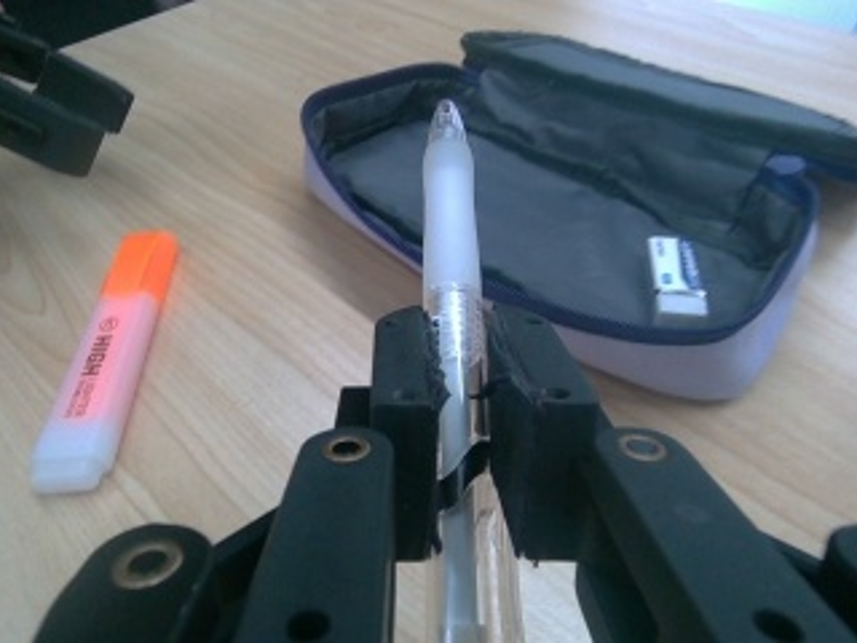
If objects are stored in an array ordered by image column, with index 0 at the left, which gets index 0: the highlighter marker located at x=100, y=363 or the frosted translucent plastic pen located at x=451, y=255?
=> The highlighter marker.
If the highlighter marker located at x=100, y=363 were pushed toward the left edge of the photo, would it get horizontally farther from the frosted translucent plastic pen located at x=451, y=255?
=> Yes.
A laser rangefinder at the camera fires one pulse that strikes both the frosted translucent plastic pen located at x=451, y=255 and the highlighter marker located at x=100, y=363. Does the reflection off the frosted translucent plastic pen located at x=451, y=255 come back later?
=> No.
